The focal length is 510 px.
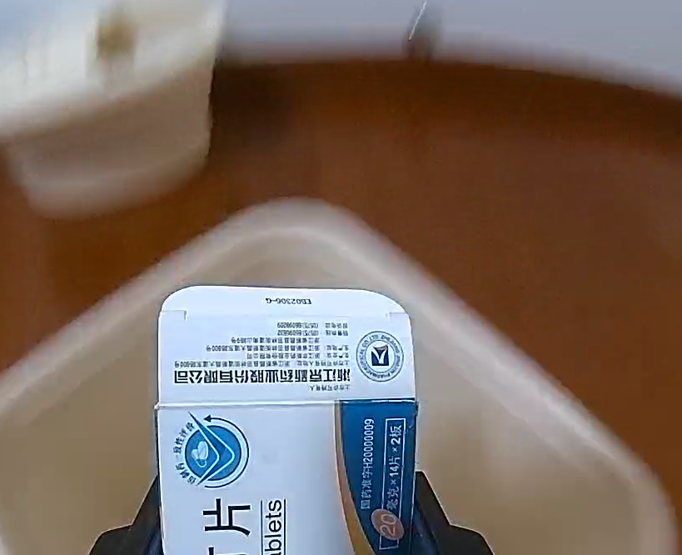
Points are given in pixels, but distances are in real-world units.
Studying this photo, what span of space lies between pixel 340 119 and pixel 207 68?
0.191 metres

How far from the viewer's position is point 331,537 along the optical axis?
0.296ft

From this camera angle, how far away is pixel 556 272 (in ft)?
1.701

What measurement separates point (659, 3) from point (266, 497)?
1017mm

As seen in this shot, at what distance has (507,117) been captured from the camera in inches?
28.15

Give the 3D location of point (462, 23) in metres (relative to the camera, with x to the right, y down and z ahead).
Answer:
(0.207, -0.426, 0.766)

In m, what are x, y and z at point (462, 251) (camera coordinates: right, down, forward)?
(0.128, -0.030, 0.533)

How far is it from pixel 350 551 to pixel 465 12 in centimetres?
85.0

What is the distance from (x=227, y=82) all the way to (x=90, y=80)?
1.059ft

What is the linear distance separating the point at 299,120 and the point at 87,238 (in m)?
0.322

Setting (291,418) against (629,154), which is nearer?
(291,418)

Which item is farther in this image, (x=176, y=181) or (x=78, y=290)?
(x=176, y=181)

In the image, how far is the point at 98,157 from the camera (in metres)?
0.574

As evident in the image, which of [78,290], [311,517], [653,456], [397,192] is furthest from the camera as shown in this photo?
[397,192]

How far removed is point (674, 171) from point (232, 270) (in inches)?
29.37

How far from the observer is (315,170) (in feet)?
2.011

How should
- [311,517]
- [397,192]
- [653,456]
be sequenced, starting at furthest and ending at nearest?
1. [397,192]
2. [653,456]
3. [311,517]

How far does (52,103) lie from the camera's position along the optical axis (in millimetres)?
468

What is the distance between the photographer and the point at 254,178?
23.74 inches

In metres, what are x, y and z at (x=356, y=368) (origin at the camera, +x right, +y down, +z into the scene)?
(0.003, 0.018, 0.098)

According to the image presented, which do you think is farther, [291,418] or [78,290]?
[78,290]

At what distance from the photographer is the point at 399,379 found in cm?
10.0

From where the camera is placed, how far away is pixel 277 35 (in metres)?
0.768
